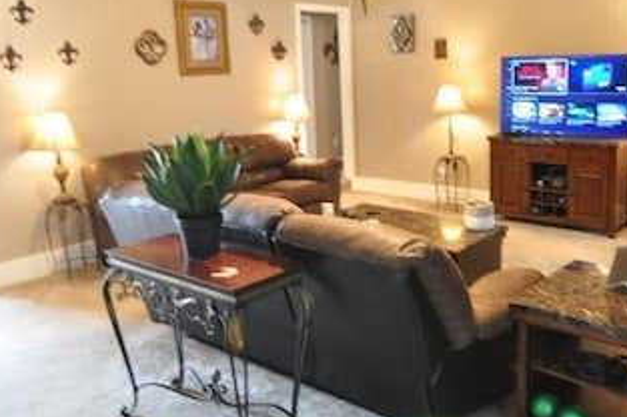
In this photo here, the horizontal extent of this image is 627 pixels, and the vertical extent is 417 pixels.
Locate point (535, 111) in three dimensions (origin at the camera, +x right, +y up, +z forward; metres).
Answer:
(2.10, 0.92, 5.62)

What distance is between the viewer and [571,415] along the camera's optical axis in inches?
95.5

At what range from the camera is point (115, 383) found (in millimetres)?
3317

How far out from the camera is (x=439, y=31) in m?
6.45

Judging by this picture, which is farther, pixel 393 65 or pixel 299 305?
pixel 393 65

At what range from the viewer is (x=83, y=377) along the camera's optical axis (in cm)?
341

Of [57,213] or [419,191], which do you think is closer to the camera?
[57,213]

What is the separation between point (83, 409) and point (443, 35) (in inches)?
195

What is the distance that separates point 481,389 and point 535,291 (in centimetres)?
53

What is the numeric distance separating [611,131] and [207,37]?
12.5ft

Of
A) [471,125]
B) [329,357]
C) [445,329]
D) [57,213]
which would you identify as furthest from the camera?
[471,125]

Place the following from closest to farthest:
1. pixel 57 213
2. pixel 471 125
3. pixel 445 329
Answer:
pixel 445 329, pixel 57 213, pixel 471 125

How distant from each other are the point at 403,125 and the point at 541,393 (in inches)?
187

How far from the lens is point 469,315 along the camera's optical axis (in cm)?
240

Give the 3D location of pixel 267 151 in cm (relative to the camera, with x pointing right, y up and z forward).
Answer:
(-40, 55, 601)

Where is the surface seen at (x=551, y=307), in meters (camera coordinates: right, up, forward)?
(0.93, -0.38, 2.35)

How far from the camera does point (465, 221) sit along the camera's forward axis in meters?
3.91

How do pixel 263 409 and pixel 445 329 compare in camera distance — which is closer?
pixel 445 329

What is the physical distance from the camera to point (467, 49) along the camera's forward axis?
6.27 m

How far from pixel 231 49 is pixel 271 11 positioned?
2.15 ft

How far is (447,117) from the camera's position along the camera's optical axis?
6592 millimetres

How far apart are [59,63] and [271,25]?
2.20 meters

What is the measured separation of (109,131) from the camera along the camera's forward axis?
5436 millimetres
